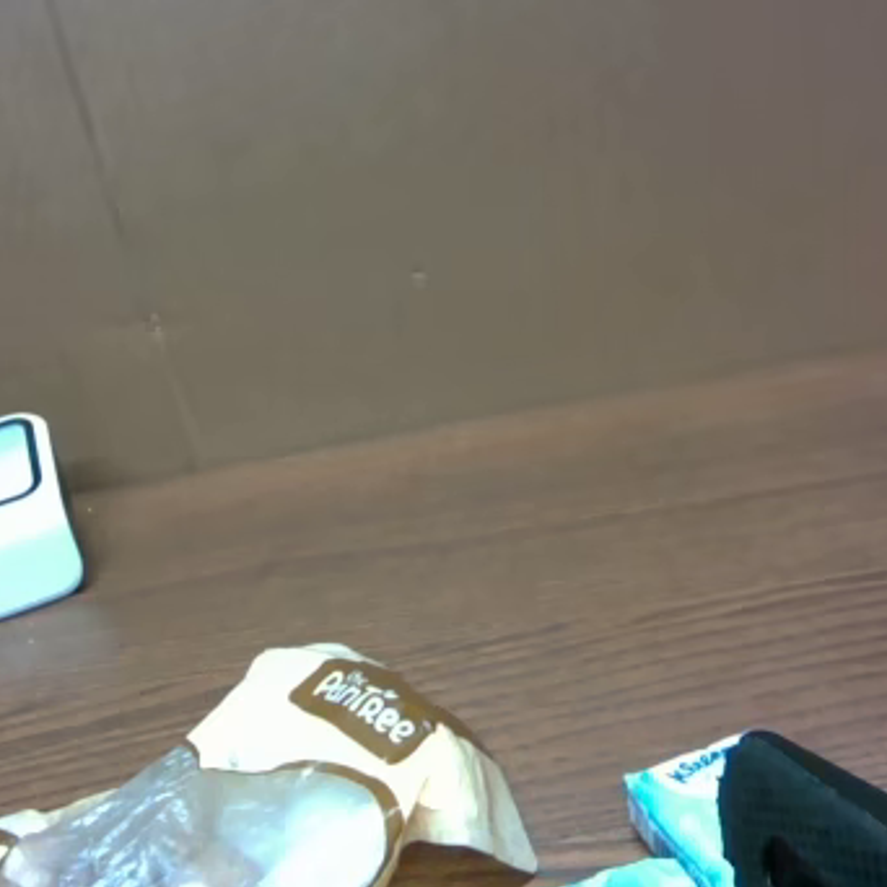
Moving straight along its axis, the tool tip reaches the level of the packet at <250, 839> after 13.4 cm.
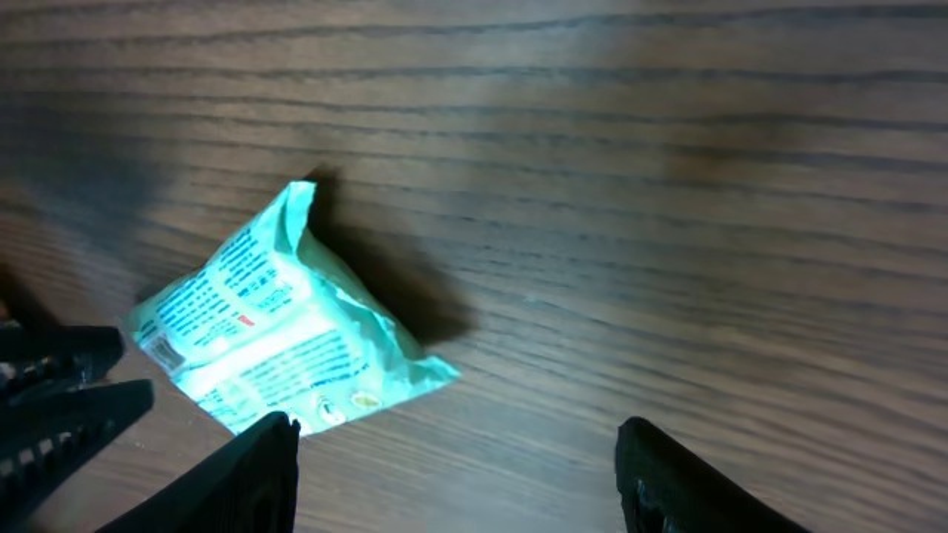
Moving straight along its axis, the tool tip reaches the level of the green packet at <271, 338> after 6.0 cm.
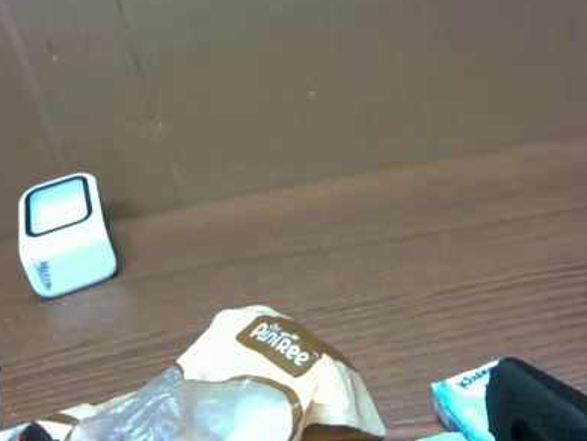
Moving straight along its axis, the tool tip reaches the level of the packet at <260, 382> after 15.6 cm.
